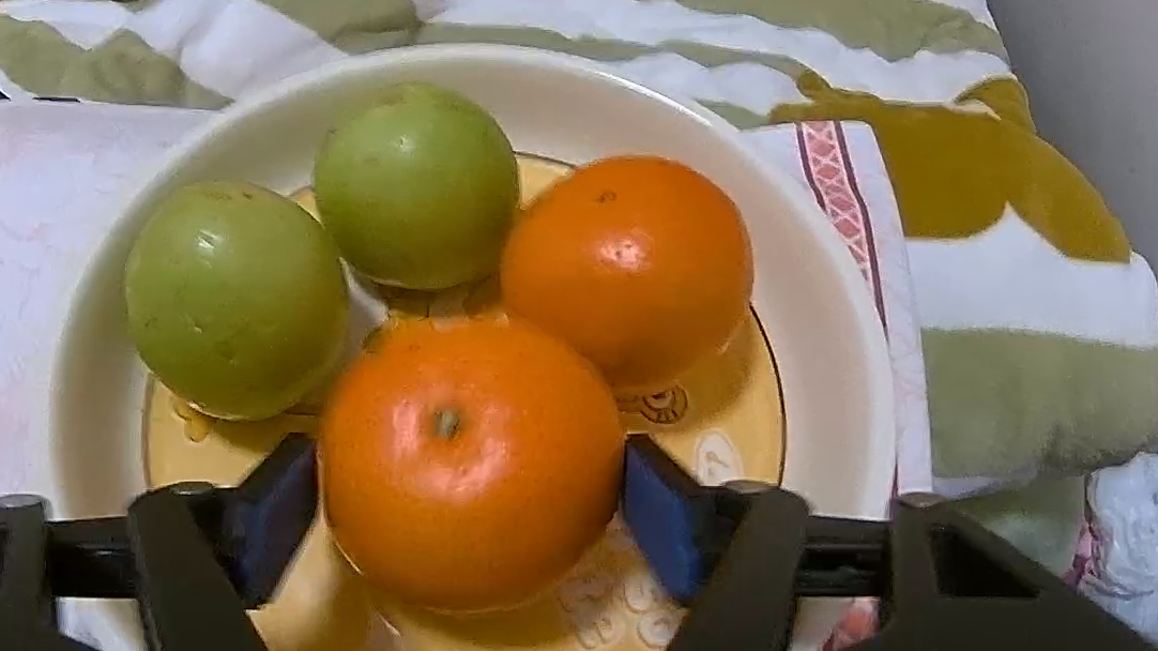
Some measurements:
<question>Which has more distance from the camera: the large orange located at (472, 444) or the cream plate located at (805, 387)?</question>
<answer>The cream plate.</answer>
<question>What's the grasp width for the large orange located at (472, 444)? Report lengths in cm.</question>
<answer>Approx. 5.0 cm.</answer>
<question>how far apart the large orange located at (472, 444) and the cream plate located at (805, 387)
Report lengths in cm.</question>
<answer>Approx. 10.7 cm.</answer>
